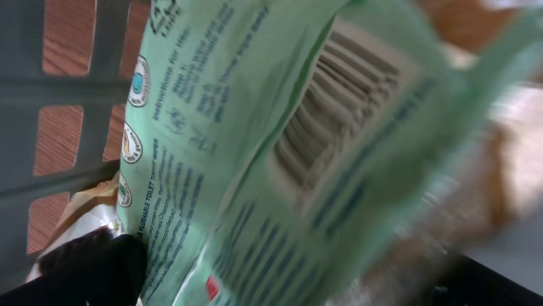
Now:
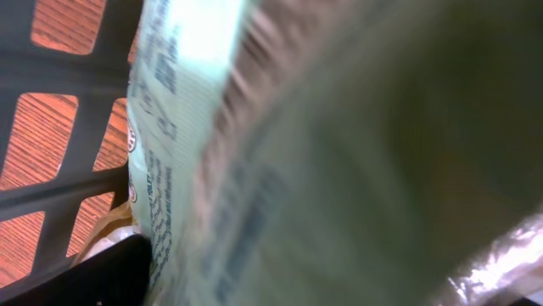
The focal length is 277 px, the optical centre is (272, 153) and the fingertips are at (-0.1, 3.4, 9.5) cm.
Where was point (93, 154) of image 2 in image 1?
[100, 149]
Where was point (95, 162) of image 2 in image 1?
[103, 155]
